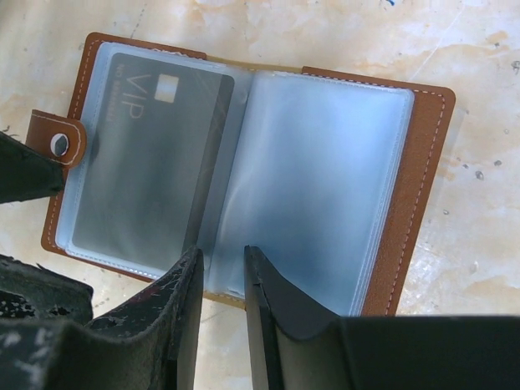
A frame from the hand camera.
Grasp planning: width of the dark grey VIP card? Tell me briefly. It's about 5.6 cm across.
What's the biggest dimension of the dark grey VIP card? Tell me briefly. Somewhere around 8.6 cm.
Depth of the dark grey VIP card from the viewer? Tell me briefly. 15.2 cm or so.
